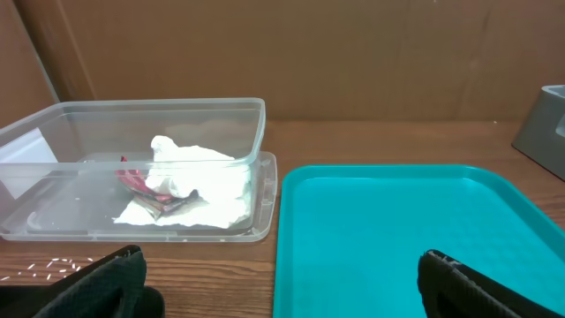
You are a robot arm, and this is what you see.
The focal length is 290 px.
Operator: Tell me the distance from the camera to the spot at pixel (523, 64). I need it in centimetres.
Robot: ~53.5 centimeters
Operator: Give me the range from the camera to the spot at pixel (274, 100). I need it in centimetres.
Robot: ~59.6 centimeters
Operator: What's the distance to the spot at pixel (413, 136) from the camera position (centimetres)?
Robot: ~54.0 centimeters
